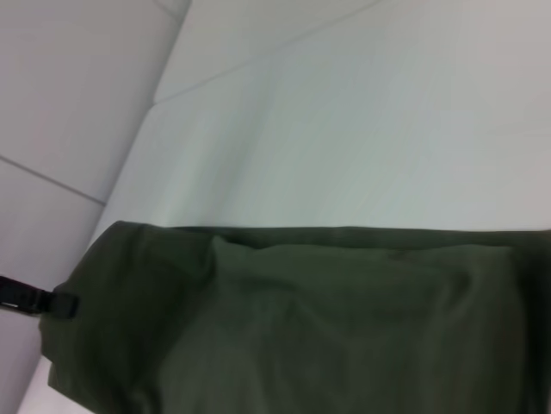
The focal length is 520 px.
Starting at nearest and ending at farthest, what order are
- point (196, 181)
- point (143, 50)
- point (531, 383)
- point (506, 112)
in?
point (531, 383)
point (506, 112)
point (196, 181)
point (143, 50)

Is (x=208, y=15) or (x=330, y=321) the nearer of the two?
(x=330, y=321)

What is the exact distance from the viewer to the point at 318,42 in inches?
23.00

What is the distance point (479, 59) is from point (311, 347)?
0.243 metres

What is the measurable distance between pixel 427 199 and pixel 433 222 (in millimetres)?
21

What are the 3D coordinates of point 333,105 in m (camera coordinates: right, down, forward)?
(0.052, -0.100, 0.507)

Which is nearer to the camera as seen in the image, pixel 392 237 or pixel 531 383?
pixel 531 383

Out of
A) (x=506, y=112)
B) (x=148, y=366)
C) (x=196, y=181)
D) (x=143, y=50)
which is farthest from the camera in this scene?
(x=143, y=50)

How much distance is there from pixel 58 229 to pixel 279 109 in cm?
50.7

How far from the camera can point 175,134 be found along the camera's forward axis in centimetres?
80.2

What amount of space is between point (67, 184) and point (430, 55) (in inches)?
27.01

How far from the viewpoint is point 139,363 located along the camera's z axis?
51.0cm

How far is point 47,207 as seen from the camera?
883 mm

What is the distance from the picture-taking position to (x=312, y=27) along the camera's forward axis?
60.9cm

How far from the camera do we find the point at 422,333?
0.310 meters

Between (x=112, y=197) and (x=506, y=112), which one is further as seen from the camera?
(x=112, y=197)

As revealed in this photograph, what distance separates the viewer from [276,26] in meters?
0.686

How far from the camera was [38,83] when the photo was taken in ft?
2.874

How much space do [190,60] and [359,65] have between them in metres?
0.468

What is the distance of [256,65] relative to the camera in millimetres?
682

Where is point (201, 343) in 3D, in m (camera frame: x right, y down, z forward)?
(-0.071, 0.122, 0.472)

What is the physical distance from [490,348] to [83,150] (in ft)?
2.651

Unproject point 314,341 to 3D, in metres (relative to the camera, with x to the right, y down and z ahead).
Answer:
(0.024, 0.094, 0.372)
